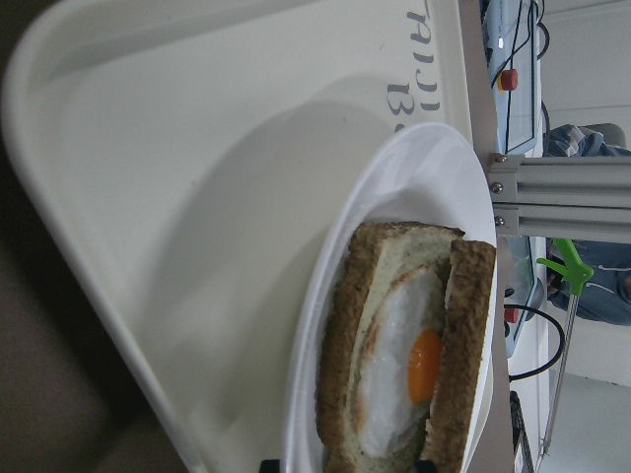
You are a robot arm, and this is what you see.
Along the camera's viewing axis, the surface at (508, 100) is 67.4cm out.
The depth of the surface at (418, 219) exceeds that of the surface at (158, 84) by 11.3cm.
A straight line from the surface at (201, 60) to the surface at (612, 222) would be 34.0cm long.
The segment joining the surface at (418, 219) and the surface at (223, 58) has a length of 13.8cm.
